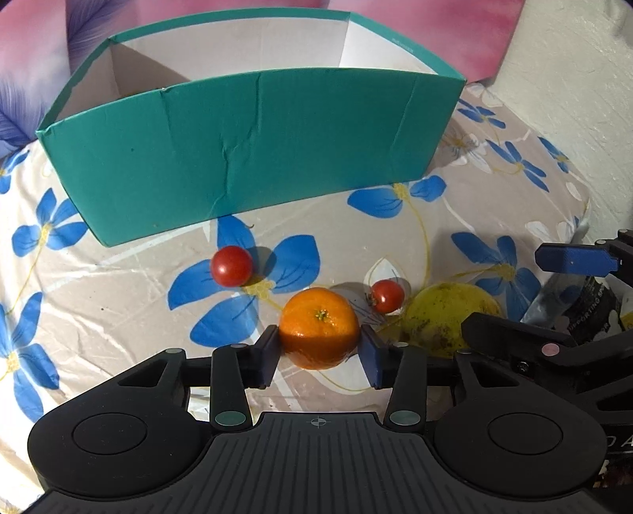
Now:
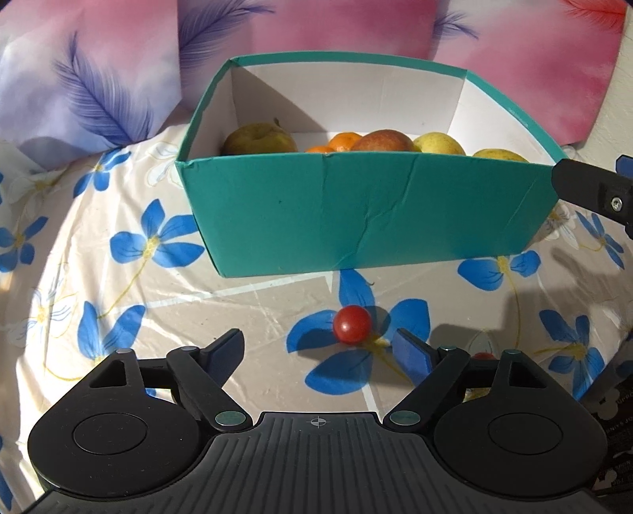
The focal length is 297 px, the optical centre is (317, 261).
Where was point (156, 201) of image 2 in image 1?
[50, 189]
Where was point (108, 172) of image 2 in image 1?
[9, 175]
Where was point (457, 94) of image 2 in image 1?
[342, 37]
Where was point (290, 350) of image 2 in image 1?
[172, 307]
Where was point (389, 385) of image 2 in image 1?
hidden
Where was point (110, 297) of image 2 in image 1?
[14, 292]
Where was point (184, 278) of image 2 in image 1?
[73, 256]
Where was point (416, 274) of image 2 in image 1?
[300, 210]
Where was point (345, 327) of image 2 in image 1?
[222, 270]
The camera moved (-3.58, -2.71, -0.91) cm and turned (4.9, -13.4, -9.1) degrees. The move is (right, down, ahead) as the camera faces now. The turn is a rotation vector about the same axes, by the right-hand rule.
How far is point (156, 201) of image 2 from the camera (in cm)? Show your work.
Match in image 1: (50, 189)
Lens distortion: too large to triangulate
Depth: about 26.9 cm
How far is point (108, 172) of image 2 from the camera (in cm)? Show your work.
Match in image 1: (9, 175)
Lens distortion: too large to triangulate
Depth: about 30.1 cm
